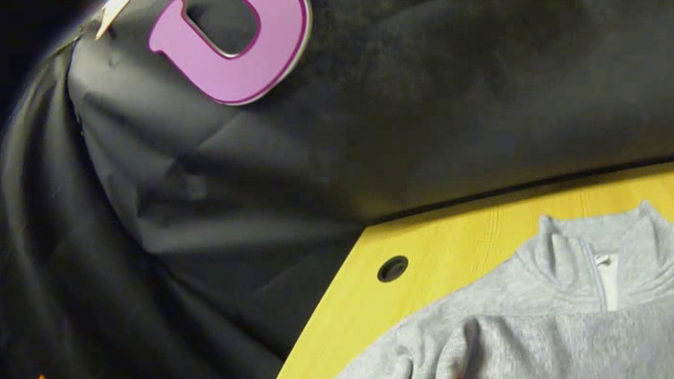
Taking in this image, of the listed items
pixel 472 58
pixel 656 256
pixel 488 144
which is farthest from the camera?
pixel 488 144

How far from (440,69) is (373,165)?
19.1cm

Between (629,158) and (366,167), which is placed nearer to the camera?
(629,158)

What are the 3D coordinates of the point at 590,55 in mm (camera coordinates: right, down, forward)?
(262, -205, 240)

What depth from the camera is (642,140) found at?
9.91 inches

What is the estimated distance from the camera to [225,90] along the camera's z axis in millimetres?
453

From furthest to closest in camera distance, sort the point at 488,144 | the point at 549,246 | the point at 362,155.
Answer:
the point at 362,155, the point at 488,144, the point at 549,246

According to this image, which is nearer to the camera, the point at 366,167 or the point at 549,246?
the point at 549,246

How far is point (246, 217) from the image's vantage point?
638 mm

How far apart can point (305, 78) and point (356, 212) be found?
28.7 cm

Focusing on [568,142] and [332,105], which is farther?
[332,105]

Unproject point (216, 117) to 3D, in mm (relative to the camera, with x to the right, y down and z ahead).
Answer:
(-216, -149, 497)

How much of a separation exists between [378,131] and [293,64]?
164mm

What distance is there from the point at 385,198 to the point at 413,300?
0.20 m

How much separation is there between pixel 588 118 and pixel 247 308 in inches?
33.81

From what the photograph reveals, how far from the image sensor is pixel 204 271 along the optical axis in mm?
722

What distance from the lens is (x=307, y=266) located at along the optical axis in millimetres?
678

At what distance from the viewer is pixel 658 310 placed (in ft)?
0.37

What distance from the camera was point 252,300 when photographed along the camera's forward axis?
739 millimetres

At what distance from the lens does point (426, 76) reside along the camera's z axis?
349mm

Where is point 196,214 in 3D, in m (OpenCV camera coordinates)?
(-0.330, 0.045, 0.662)

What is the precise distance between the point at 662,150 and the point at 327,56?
471 millimetres

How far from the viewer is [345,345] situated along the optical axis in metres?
0.39
